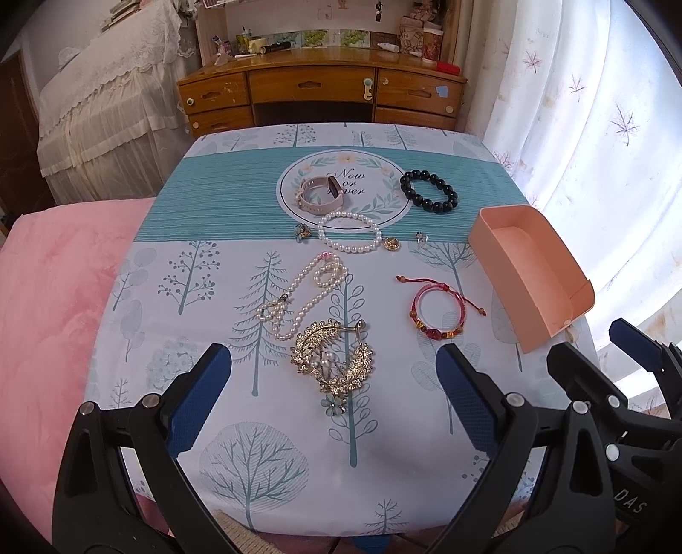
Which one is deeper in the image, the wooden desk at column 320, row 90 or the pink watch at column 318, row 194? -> The wooden desk sits farther back.
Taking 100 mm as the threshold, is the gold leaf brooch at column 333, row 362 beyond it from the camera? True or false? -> true
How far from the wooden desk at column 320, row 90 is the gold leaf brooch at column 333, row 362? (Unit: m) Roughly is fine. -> Somewhere around 0.98 m.
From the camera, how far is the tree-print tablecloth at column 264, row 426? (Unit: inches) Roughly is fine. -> It's 8 in away.
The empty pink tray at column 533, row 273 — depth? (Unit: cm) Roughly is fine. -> Approximately 28 cm.
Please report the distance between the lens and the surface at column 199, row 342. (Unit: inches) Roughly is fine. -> Roughly 9 in from the viewpoint.
